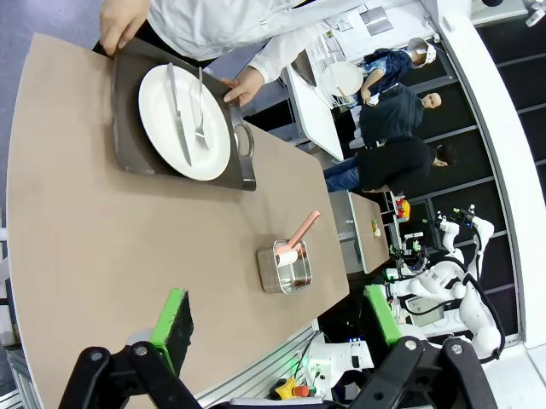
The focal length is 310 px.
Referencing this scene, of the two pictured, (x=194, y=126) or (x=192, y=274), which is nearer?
(x=192, y=274)

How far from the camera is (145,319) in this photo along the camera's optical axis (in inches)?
16.20

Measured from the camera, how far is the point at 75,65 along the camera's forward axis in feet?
1.28

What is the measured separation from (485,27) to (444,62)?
0.96 metres

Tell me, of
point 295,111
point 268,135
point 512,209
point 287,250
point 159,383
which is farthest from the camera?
point 512,209

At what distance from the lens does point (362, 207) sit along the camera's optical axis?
2460 millimetres

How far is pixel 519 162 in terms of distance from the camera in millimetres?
3083

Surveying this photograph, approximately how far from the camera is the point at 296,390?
832 mm

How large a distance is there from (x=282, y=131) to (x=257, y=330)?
2.96 meters

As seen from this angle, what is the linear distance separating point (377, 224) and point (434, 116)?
2156mm

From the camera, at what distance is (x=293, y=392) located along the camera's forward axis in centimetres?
83.5

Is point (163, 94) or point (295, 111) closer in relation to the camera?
point (163, 94)

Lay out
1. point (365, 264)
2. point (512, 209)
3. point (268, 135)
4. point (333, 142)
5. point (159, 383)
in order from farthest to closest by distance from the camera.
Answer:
point (512, 209), point (365, 264), point (333, 142), point (268, 135), point (159, 383)

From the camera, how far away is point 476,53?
10.724ft

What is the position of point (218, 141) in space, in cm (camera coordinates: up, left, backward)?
(14.9, 11.5, -65.6)

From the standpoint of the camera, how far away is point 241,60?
287.5cm

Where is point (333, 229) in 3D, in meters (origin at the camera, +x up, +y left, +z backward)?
(-0.083, -0.256, -1.256)

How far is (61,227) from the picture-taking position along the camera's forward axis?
1.101 ft

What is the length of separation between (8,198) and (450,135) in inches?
179.51

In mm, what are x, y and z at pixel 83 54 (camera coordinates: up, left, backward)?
(259, 316, -406)

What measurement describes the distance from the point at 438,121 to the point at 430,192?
1.01 metres

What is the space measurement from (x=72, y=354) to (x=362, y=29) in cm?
475.3
